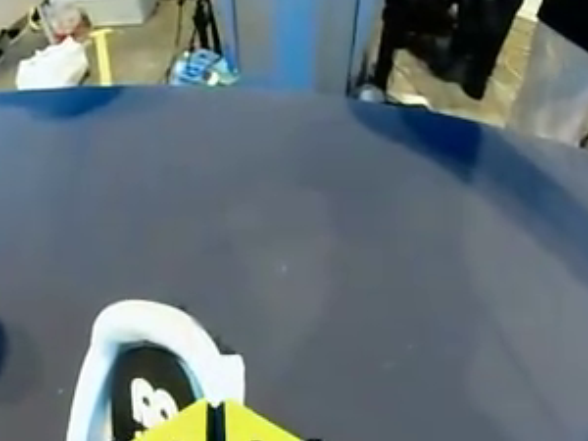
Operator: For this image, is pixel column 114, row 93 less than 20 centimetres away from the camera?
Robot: No
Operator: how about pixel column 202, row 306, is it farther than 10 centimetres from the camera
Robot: Yes
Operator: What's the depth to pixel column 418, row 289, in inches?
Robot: 12.9 inches
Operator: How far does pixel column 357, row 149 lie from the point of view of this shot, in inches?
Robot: 16.3 inches
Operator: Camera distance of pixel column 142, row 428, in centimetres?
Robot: 19.6 centimetres
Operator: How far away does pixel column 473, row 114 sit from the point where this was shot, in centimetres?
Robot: 170.0 centimetres
